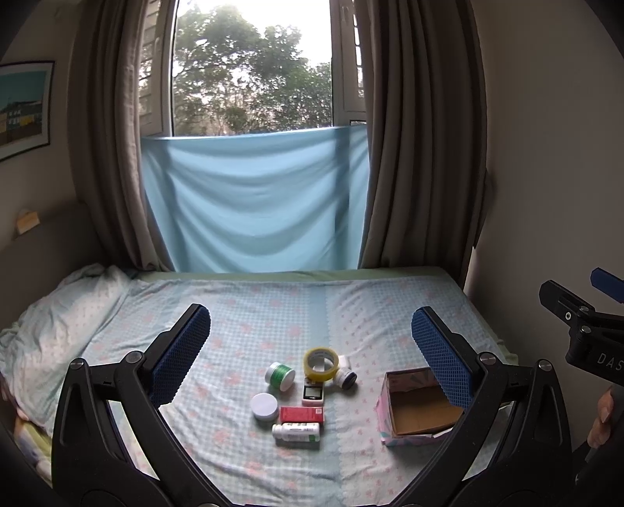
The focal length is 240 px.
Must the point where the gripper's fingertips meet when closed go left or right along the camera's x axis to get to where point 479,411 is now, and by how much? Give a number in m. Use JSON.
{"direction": "right", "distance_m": 0.049}

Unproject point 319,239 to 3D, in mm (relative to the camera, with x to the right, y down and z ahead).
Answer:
(39, 1, 1268)

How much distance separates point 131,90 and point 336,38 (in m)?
0.998

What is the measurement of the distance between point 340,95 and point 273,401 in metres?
1.204

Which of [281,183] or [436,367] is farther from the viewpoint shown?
[281,183]

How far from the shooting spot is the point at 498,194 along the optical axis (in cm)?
79.5

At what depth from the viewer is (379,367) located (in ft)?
1.994

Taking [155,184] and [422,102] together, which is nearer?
[422,102]

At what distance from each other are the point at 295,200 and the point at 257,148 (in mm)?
317

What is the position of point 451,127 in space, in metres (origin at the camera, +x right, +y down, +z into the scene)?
(0.602, -0.484, 0.836)

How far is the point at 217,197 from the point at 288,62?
0.777 m

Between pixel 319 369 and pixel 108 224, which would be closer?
pixel 319 369

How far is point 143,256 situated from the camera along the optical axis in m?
1.008

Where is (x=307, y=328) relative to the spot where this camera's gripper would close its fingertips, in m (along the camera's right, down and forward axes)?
(-0.016, 0.265, 0.639)

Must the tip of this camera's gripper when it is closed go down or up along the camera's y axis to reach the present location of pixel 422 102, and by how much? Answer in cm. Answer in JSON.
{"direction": "up", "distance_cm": 58.8}

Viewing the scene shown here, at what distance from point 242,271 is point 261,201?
429 mm

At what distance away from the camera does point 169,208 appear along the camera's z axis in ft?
3.821

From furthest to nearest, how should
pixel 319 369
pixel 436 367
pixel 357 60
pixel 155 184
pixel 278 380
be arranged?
pixel 155 184 → pixel 357 60 → pixel 319 369 → pixel 278 380 → pixel 436 367

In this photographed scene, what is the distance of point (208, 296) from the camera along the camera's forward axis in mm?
909

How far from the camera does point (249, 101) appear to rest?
100.9 cm

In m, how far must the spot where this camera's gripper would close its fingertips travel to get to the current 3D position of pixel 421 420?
0.579

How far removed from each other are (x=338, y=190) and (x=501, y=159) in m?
0.796

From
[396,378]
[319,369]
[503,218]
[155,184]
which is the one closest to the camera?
[396,378]

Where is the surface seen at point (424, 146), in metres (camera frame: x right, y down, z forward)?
(0.462, -0.383, 0.869)

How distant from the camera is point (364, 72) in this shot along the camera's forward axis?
81.4 cm

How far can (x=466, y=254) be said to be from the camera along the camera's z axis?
1.000 metres

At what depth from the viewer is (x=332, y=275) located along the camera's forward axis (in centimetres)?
103.4
